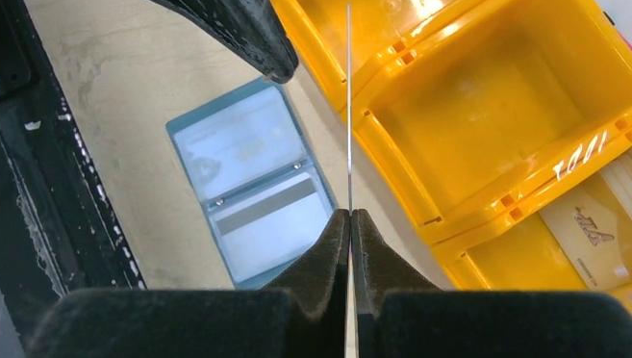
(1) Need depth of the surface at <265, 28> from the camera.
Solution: approximately 9.1 cm
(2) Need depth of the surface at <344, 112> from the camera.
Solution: approximately 31.4 cm
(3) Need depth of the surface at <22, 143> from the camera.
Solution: approximately 38.4 cm
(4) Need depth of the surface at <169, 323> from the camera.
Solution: approximately 3.3 cm
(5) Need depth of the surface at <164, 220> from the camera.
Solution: approximately 36.7 cm
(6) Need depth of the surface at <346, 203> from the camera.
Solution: approximately 34.5 cm
